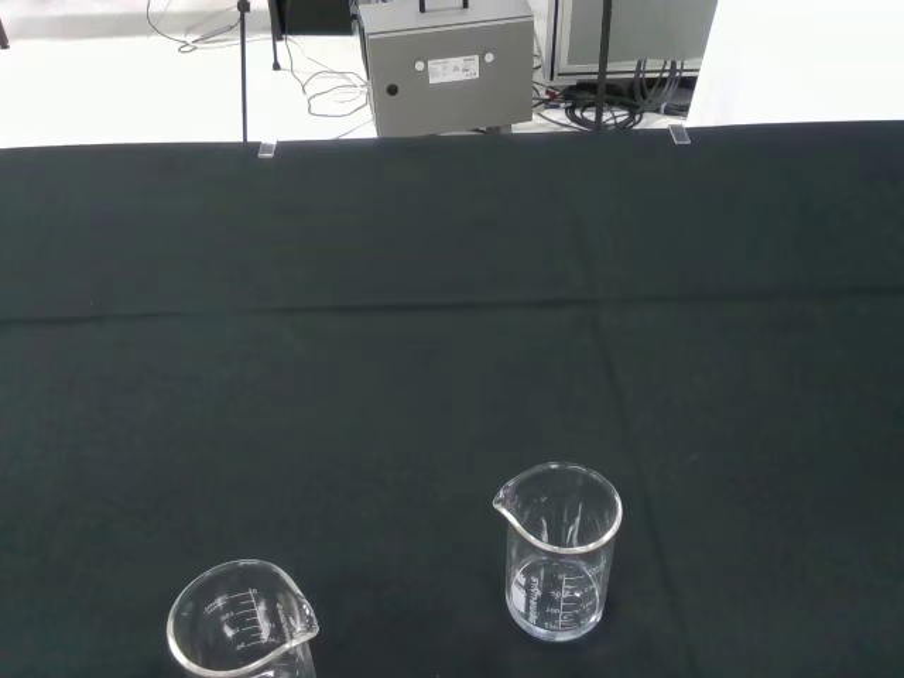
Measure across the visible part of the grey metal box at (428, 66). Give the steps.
Actual size ≈ 39.3 cm
Edges: (367, 69), (531, 61)
Size in pixels = √((531 - 367)² + (69 - 61)²) = 164 px
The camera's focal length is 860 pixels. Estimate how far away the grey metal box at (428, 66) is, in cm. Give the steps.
Distance from the camera = focal length · actual size / size in pixels = 860 · 39.3 / 164 = 206.1 cm
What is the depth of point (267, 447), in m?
0.67
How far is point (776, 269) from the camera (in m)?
0.85
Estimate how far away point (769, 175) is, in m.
0.98
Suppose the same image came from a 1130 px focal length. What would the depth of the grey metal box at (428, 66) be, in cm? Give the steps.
Distance from the camera = focal length · actual size / size in pixels = 1130 · 39.3 / 164 = 270.8 cm
